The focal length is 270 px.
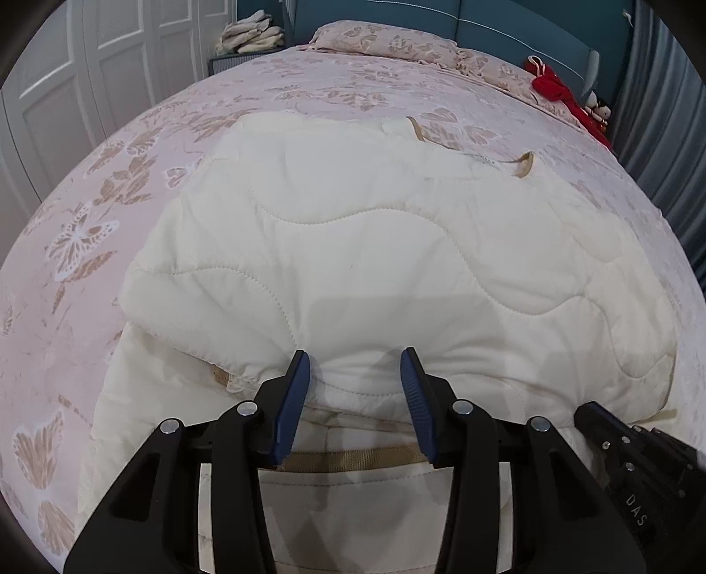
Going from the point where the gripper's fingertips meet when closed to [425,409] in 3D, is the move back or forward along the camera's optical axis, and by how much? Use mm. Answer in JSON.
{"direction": "back", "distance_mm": 53}

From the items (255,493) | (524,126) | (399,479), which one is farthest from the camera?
(524,126)

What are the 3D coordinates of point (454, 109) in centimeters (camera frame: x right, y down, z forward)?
(20.8, -36.4, 44.1)

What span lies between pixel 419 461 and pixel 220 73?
0.936m

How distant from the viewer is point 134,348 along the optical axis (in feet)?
0.354

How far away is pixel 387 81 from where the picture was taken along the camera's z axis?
1.715 ft

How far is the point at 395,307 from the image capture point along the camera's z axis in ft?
0.401

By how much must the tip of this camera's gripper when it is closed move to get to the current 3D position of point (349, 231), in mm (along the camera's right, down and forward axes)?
(-2, -62, 2)

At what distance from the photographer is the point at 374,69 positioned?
623 mm

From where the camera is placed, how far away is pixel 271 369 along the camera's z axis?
0.372 ft

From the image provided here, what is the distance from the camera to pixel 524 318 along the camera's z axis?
0.118m

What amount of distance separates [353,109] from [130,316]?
40.5cm

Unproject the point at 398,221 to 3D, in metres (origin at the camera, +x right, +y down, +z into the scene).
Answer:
(0.023, -0.033, 0.134)

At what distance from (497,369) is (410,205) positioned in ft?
0.312

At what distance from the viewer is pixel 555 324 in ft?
0.381

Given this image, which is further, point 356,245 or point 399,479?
point 356,245

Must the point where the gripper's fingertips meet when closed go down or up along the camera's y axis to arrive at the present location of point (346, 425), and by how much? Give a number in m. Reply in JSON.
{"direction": "down", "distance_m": 0.026}

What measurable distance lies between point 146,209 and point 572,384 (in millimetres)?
353

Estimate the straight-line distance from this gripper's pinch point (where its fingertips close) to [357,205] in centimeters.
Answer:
7.8

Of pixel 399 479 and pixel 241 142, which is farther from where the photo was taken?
pixel 241 142

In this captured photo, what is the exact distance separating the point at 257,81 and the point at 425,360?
66.6 centimetres

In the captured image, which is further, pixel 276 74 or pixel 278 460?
pixel 276 74

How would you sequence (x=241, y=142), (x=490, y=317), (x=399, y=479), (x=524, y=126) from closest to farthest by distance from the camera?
(x=399, y=479) → (x=490, y=317) → (x=241, y=142) → (x=524, y=126)

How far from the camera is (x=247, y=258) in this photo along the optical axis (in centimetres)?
12.8

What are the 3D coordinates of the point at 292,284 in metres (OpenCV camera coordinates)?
(-0.028, -0.001, 0.126)

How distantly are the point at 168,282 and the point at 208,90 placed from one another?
0.585 meters

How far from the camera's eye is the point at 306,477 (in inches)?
3.54
